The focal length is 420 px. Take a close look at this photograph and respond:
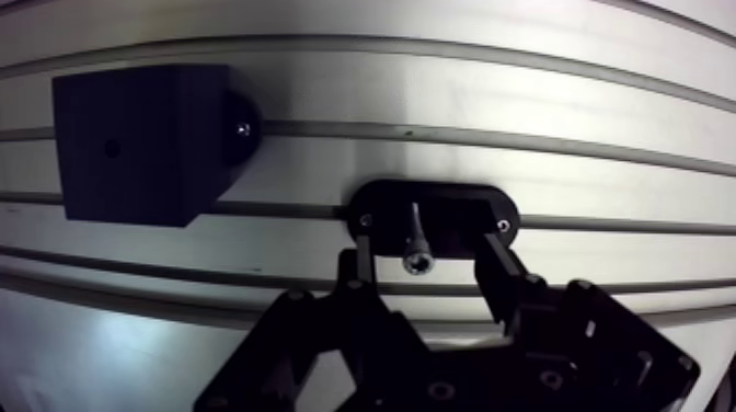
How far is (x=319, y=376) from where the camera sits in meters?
0.284

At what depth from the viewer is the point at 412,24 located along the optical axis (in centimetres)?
21.5

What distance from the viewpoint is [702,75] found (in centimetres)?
21.0

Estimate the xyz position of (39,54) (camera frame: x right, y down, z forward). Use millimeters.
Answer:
(-221, -111, 222)

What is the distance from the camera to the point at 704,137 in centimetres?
22.4

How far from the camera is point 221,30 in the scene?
21.9 cm

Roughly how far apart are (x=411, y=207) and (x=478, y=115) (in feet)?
0.217

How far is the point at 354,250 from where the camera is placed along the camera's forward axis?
0.541 feet

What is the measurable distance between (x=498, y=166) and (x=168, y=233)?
21.6cm

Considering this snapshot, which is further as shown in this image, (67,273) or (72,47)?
(67,273)

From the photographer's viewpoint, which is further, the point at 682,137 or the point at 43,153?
the point at 43,153

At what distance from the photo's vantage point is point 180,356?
283 mm

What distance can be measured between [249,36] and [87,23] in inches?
4.62

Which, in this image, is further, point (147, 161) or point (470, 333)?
point (470, 333)

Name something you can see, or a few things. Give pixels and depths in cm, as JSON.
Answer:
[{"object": "black oval holder", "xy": [483, 206], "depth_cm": 23.8}, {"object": "black block", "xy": [142, 142], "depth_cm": 17.1}]

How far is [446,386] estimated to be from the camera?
3.23 inches

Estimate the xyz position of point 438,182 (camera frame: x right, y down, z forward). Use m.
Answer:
(0.050, -0.016, 0.242)

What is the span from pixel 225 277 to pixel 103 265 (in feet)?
0.332
